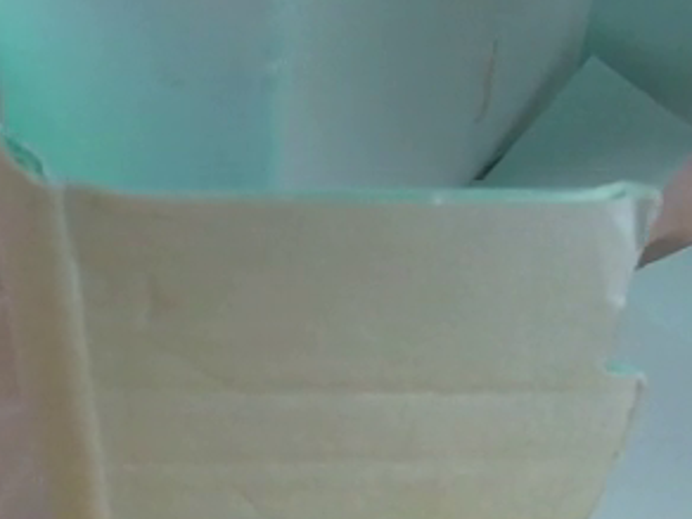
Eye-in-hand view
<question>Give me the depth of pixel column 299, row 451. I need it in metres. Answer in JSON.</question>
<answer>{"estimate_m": 0.076}</answer>
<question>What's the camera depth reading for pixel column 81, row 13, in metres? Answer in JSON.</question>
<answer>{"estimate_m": 0.079}</answer>
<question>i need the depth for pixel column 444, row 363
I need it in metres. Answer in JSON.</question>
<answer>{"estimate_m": 0.073}</answer>
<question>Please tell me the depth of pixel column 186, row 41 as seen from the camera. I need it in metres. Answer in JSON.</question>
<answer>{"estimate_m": 0.080}</answer>
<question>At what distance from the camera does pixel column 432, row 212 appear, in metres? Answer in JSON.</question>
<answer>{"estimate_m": 0.066}</answer>
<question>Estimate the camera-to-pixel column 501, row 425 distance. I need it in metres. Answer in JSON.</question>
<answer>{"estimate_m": 0.077}</answer>
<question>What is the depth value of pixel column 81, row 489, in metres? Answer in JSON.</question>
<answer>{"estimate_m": 0.076}</answer>
